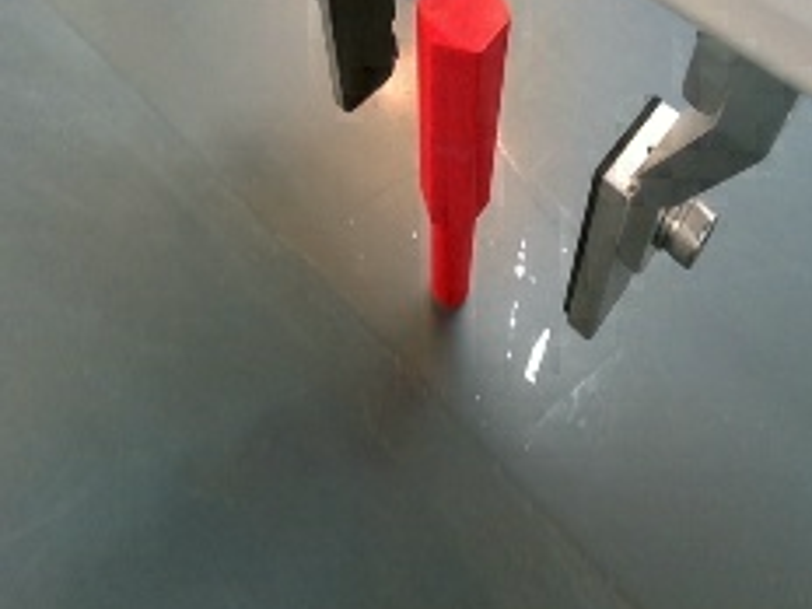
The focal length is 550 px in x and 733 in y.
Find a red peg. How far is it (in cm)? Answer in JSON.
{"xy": [463, 19], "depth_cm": 12.6}
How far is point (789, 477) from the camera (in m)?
0.189
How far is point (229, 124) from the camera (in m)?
0.245
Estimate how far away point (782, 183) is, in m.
0.236
